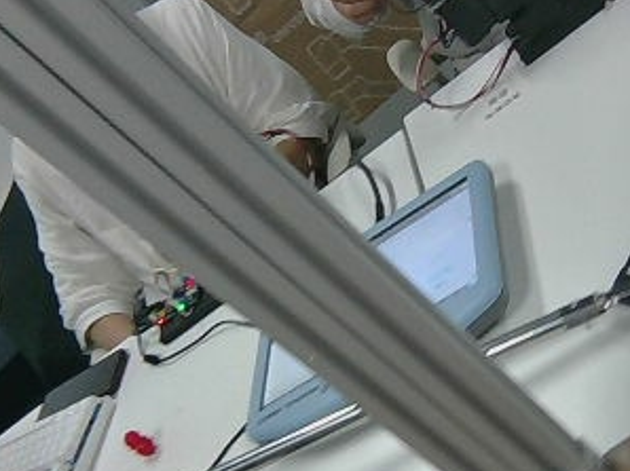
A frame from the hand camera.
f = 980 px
Prompt: Not the pixel distance, the real one: how far is point (81,20) from point (603,218)? I need it in m.
Response: 0.559

Prompt: From the camera, how far is point (81,20)? I need it in m.
Response: 0.372

Prompt: Give the 3D distance separating point (233,368) and point (142,450). I need it in m.
Response: 0.131

Prompt: How far away from the viewer does point (576,341) sit? I need it in m.
Response: 0.748

Prompt: What's the depth of point (172,334) in this frame? I need it in m.
Response: 1.236

